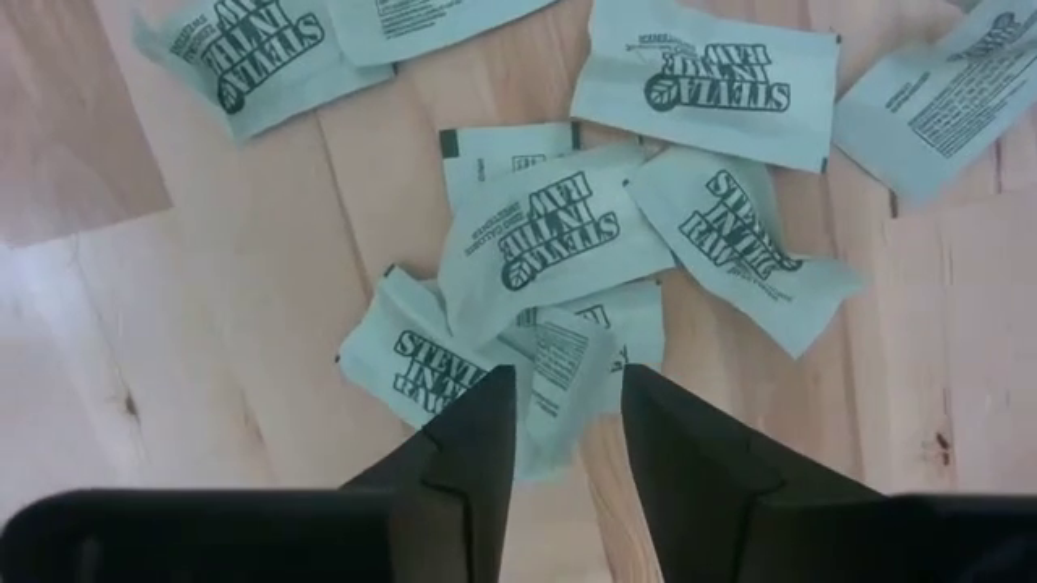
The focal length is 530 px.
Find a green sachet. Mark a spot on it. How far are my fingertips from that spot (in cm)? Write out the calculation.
Where the fingertips would meet: pixel (571, 384), depth ≈ 10.9 cm
Green sachet: pixel (707, 81), depth ≈ 12.3 cm
Ahead = object depth - fingertip depth = 12.3 - 10.9 = 1.4 cm
Right of the fingertips ≈ 3.3 cm
Down from the fingertips ≈ -6.9 cm
Distance = sqrt(ahead^2 + right^2 + down^2) = sqrt(1.4^2 + 3.3^2 + (-6.9)^2) = 7.8 cm
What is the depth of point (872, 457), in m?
0.150
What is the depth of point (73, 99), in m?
0.130
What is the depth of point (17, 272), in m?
0.140
